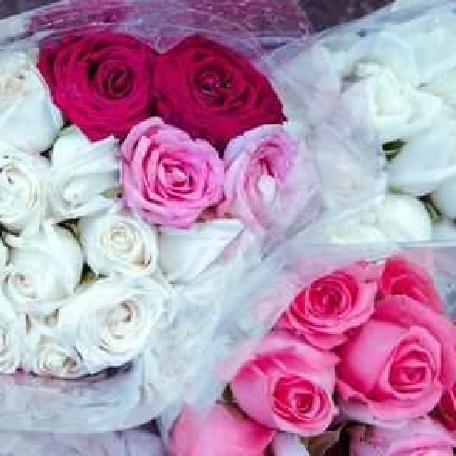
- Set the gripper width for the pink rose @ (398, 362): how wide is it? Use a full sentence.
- A grasp on the pink rose @ (398, 362) requires a jaw opening of about 5.6 centimeters.
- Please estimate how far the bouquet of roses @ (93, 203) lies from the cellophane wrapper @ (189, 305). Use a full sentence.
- In the real scene, the bouquet of roses @ (93, 203) and the cellophane wrapper @ (189, 305) are separated by 6.6 centimeters, point to point.
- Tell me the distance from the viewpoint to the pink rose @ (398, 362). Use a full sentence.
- From the viewpoint of this photo, the pink rose @ (398, 362) is 69.1 centimeters away.
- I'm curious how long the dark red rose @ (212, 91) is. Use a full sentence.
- The longest visible dimension of the dark red rose @ (212, 91) is 6.7 centimeters.
